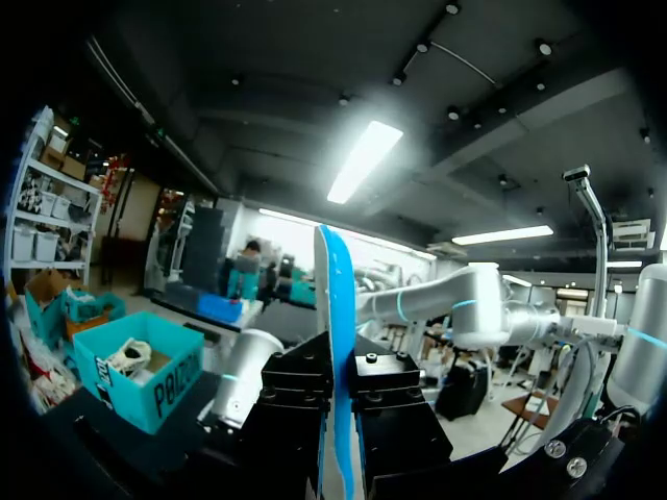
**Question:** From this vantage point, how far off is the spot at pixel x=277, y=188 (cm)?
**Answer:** 446.5 centimeters

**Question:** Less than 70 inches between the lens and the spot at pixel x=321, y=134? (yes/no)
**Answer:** no

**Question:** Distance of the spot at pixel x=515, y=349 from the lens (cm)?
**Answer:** 234.4 centimeters

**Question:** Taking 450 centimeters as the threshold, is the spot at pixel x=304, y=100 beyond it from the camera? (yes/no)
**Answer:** no

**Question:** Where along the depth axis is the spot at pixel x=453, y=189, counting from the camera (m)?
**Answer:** 2.795 meters

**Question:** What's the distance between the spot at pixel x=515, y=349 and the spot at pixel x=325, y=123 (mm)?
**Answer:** 4205 millimeters

